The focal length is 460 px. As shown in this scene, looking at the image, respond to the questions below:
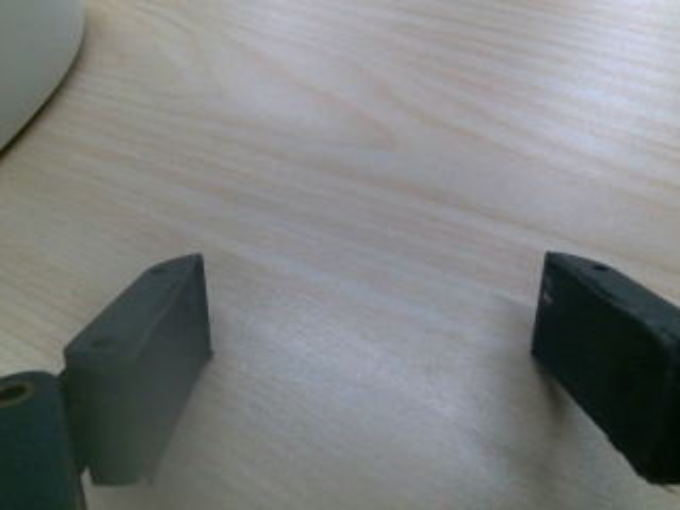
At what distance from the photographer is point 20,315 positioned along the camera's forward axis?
4.47 inches

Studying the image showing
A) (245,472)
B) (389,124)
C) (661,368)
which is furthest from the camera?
(389,124)

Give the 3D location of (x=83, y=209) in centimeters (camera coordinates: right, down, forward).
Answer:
(-7.2, -1.3, 12.9)

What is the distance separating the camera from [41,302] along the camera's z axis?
11.5cm

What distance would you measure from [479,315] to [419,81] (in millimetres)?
83

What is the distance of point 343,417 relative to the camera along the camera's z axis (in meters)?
0.103

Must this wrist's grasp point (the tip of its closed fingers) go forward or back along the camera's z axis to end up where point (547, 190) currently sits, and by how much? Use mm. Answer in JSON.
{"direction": "forward", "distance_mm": 20}

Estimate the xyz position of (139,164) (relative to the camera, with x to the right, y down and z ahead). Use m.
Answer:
(-0.060, -0.027, 0.136)

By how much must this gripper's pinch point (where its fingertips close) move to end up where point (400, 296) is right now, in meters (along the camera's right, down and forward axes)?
(0.009, 0.004, 0.004)

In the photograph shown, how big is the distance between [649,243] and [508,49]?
8.1cm

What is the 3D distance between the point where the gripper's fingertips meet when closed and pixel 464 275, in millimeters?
27

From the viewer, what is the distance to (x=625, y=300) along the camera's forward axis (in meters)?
0.073

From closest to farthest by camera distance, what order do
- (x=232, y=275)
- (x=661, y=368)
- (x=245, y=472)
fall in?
1. (x=661, y=368)
2. (x=245, y=472)
3. (x=232, y=275)

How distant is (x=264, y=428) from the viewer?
102 mm

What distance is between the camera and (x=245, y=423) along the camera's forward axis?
0.335ft

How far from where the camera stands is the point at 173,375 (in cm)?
7.4

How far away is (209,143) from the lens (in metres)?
0.140

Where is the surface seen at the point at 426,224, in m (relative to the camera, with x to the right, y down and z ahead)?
(0.023, -0.008, 0.127)

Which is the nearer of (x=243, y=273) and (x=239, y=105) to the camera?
(x=243, y=273)

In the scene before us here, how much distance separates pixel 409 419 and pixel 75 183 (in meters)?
0.113

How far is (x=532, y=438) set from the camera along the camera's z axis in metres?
0.101

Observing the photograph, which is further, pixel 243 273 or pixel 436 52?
pixel 436 52

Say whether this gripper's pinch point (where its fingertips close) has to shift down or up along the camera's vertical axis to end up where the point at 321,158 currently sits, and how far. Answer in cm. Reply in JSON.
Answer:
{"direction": "up", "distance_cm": 3.5}

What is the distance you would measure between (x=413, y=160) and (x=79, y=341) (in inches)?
4.05

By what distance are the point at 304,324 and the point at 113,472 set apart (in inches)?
2.24

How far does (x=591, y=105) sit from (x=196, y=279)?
136mm

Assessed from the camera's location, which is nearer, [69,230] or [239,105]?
[69,230]
